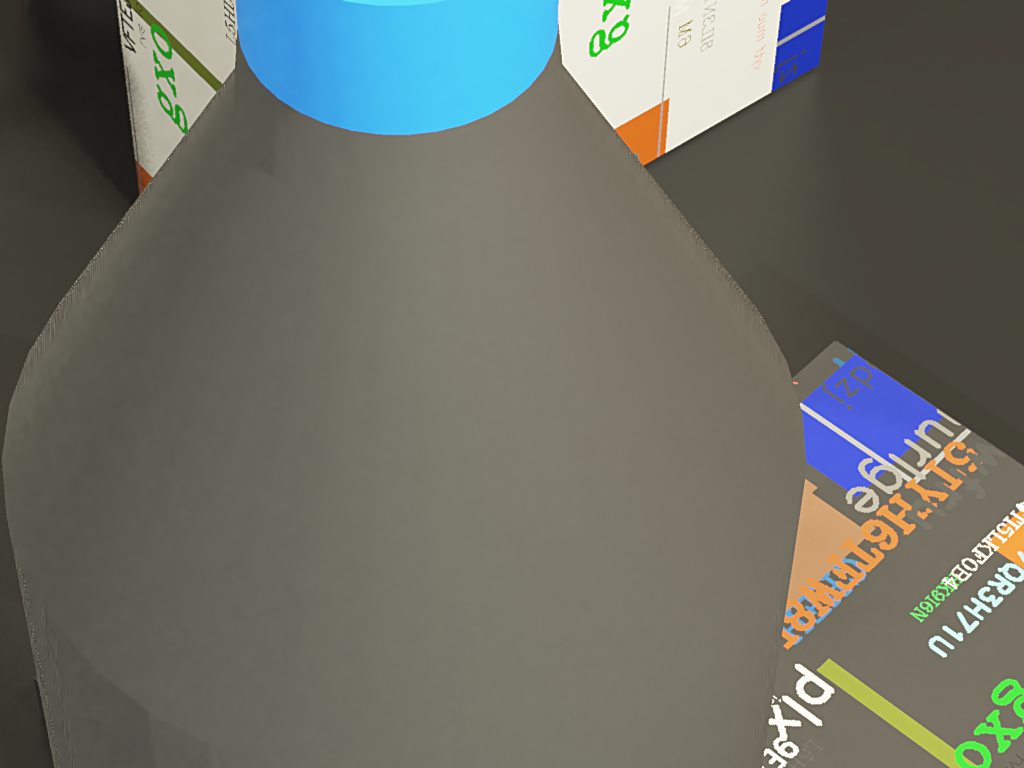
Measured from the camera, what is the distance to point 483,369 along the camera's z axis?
0.28m

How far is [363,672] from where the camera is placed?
296mm

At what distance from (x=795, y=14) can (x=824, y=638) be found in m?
0.18

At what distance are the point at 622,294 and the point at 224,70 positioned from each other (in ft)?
1.00

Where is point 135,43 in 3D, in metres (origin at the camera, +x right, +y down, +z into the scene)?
(-0.078, -0.070, 0.616)

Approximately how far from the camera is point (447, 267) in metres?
0.28

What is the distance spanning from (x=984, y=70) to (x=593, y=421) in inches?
16.71

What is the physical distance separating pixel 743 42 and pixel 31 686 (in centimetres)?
21.6

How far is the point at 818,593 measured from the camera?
56.6 centimetres

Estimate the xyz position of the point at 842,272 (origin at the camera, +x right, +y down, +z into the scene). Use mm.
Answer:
(73, -24, 657)

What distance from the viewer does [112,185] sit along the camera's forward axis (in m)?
0.67

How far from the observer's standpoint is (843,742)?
54.5 centimetres

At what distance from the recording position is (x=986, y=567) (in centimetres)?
57.0

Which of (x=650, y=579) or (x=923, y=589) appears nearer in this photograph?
(x=650, y=579)

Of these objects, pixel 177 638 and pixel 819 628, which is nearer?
pixel 177 638

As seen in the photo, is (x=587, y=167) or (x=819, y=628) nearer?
(x=587, y=167)

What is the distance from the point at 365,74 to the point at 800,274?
0.40m

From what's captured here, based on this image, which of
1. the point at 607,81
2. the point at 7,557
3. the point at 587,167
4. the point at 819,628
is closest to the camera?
the point at 587,167

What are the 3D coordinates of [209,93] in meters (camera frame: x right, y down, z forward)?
(-0.060, -0.058, 0.597)

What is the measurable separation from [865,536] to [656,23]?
13.1cm

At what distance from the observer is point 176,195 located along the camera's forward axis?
295mm

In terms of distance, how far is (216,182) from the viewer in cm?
28.7

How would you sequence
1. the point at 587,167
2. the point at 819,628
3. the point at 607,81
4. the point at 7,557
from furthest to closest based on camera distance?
the point at 607,81 → the point at 7,557 → the point at 819,628 → the point at 587,167
